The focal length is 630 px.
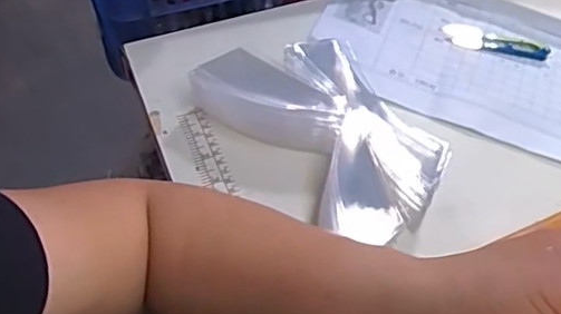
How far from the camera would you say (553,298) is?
289 millimetres

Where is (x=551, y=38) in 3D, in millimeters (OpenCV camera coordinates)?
(282, -124, 652)

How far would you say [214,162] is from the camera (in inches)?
21.81

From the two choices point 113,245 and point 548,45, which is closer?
point 113,245

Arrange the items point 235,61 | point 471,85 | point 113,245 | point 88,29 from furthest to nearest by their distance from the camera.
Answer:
1. point 88,29
2. point 471,85
3. point 235,61
4. point 113,245

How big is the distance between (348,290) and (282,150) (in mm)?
244

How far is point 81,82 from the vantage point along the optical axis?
159.9cm

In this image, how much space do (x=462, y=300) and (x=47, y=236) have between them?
0.214 metres

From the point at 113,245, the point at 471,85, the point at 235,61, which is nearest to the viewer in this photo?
the point at 113,245

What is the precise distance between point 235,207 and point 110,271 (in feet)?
0.267

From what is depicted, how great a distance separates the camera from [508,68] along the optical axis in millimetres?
628

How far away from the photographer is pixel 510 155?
57.3cm

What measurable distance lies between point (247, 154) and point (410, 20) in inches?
9.35

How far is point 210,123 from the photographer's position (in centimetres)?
57.0

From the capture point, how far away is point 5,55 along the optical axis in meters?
1.604

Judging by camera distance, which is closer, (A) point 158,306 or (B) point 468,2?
(A) point 158,306

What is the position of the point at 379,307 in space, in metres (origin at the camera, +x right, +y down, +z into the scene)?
(0.050, 0.076, 0.318)

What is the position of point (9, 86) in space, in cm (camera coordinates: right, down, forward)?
(-68.7, -18.0, 160.9)

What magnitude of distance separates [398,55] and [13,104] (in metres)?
1.266

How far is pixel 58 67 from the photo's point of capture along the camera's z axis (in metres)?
1.601

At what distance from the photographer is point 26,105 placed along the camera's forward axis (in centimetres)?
161.3

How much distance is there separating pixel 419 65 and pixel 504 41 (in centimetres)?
10.1

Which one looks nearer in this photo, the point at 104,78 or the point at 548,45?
the point at 548,45
